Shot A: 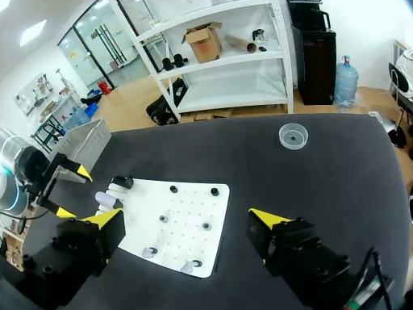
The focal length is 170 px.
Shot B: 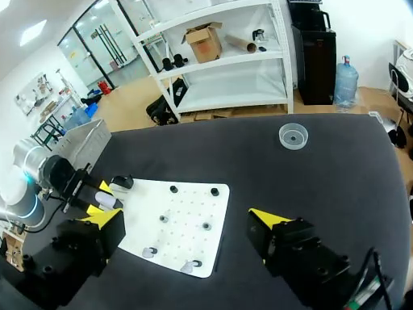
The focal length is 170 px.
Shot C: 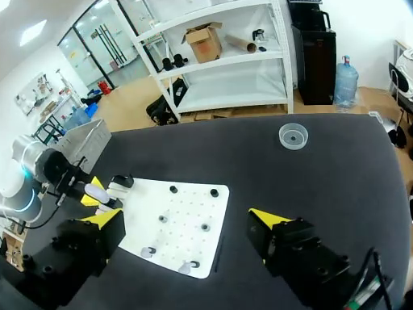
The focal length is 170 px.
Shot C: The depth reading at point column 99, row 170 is 45.0 centimeters.
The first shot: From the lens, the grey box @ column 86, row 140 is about 44.5 centimeters away.
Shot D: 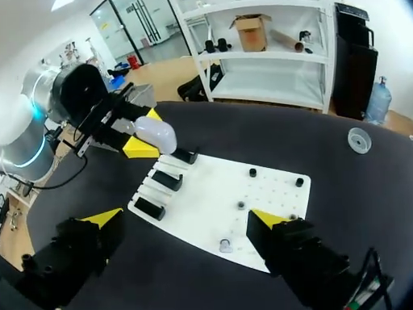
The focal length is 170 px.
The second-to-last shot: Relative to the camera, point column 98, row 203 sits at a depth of 28.1 centimeters.
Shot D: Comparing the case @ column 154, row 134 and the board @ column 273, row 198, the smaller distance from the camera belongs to the case.
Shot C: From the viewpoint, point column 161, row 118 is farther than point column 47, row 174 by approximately 155.6 centimeters.
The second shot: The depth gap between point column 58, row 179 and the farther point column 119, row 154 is 21.2 centimeters.
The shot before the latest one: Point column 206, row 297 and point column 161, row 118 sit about 178.9 centimeters from each other.
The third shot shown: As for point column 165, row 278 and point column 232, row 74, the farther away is point column 232, row 74.
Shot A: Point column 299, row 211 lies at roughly 22.5 centimeters from the camera.
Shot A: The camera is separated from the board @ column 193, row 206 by 28.3 centimeters.
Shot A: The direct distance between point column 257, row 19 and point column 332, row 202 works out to 161.9 centimeters.
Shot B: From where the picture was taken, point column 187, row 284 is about 20.1 centimeters away.
